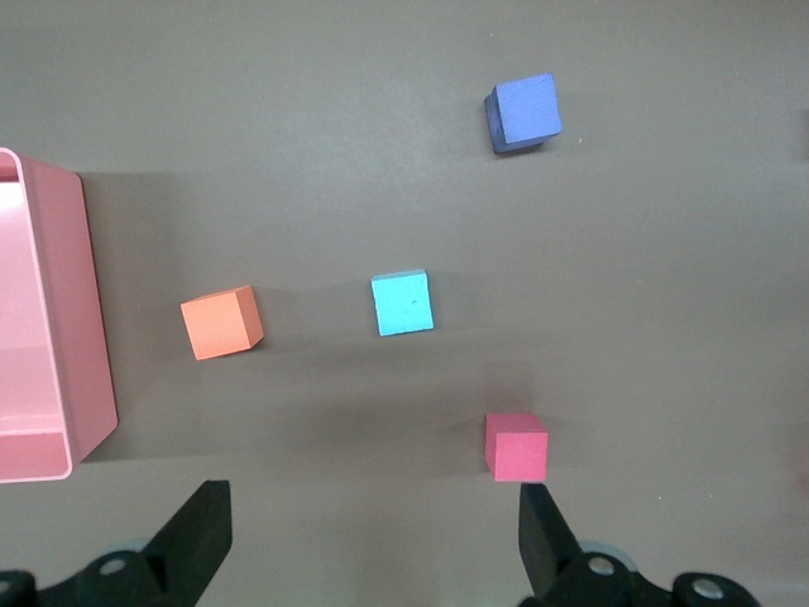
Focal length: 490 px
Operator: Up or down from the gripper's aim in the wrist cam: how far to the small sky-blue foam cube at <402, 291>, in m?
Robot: Up: 0.050 metres
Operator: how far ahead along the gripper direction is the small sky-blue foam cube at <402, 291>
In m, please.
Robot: 0.352 metres
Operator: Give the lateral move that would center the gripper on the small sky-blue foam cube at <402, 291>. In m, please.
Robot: Right: 0.004 metres
